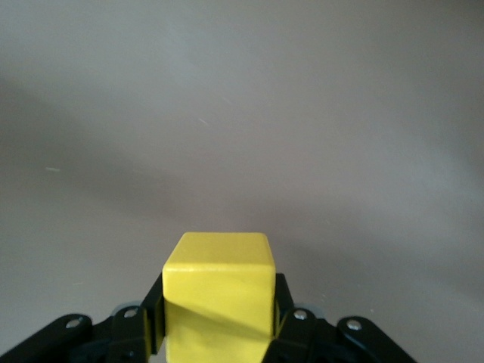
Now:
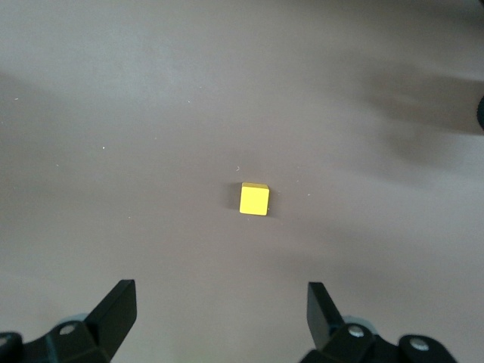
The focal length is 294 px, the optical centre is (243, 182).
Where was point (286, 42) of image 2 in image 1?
[396, 49]
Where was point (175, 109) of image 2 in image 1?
[176, 128]
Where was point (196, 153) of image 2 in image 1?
[198, 207]
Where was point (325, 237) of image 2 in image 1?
out of view
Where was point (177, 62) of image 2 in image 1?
[194, 48]
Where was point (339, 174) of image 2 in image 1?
[431, 289]
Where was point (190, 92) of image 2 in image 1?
[206, 105]
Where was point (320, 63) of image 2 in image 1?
[448, 96]
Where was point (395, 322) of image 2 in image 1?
out of view
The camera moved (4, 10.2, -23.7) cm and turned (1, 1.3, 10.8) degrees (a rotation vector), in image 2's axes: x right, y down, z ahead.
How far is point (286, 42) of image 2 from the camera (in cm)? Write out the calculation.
Match in image 1: (396, 49)
Lens distortion: small
Corrected for the turn = (396, 49) rotated by (-1, -1.3, -10.8) degrees = (360, 31)
Shift in x = 360 − 286 = 74 px
Pixels from centre = 360 − 243 = 117 px
Depth = (focal length × move right − pixels from centre × move ahead) / shift = (294 × 4 − 117 × (-23.7)) / 74 = (1176 − (-2772.9)) / 74 = 3948.9 / 74 = 53.4 cm
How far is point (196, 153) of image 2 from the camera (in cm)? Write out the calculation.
Match in image 1: (198, 207)
Lens distortion: small
Corrected for the turn = (198, 207) rotated by (-1, -1.3, -10.8) degrees = (197, 221)
Shift in y = 221 − 153 = 68 px
Pixels from centre = 221 − 182 = 39 px
Depth = (focal length × move down − pixels from centre × move ahead) / shift = (294 × 10.2 − 39 × (-23.7)) / 68 = (2998.8 − (-924.3)) / 68 = 3923.1 / 68 = 57.7 cm
